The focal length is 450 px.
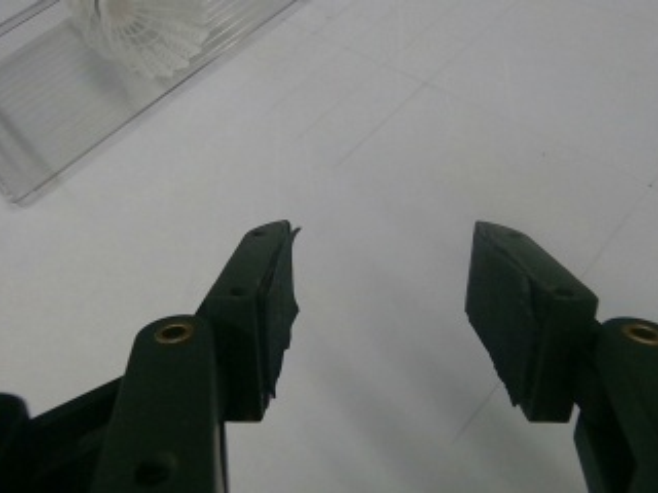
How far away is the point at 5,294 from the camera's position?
22.5 centimetres

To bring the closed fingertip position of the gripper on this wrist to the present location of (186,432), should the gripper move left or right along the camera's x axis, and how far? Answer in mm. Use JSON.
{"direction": "left", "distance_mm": 30}

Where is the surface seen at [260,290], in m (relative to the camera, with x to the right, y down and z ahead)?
(-0.012, 0.008, 0.078)

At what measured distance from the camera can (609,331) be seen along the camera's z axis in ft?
0.222

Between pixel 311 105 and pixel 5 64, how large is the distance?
0.824 ft

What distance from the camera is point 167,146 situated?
256mm

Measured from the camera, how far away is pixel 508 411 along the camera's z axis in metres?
0.151

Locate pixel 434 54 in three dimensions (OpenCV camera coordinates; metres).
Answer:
(0.061, -0.110, 0.252)

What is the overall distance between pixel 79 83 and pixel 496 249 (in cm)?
31.5

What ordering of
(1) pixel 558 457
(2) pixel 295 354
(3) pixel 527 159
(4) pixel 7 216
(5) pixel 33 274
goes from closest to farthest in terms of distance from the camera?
(1) pixel 558 457 < (2) pixel 295 354 < (3) pixel 527 159 < (5) pixel 33 274 < (4) pixel 7 216

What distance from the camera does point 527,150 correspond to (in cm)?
20.5

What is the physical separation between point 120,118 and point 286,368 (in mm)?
197

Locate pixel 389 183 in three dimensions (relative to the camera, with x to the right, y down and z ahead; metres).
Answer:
(0.029, -0.030, 0.211)

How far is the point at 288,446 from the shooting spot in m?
0.160

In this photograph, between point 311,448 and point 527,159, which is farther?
point 527,159

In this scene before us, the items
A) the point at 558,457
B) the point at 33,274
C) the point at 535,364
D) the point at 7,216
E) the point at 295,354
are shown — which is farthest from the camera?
the point at 7,216

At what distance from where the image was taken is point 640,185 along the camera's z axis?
0.184 metres

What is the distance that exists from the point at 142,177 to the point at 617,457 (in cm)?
24.3

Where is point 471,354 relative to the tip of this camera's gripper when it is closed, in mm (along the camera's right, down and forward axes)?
(40, 33, 51)

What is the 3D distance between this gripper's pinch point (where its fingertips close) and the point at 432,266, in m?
0.079

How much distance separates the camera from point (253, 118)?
0.254 m

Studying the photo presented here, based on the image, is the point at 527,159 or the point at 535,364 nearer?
the point at 535,364

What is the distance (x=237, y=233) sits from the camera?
0.215 meters

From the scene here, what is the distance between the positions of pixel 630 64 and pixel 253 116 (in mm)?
200

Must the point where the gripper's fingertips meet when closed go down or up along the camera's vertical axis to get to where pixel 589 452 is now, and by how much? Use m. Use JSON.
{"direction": "down", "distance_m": 0.025}

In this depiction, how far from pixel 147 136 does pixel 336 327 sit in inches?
6.64
